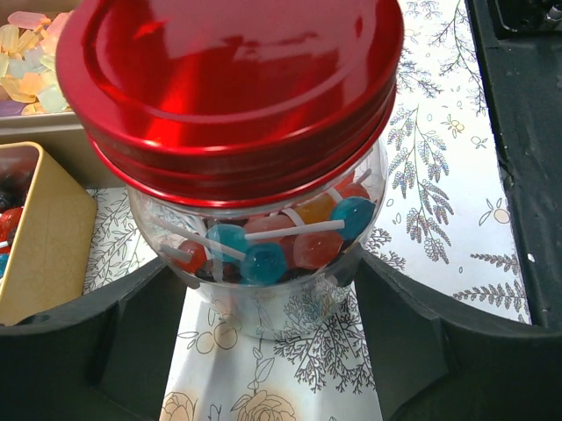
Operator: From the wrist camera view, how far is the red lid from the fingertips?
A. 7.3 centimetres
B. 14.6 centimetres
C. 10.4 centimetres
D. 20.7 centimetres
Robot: C.
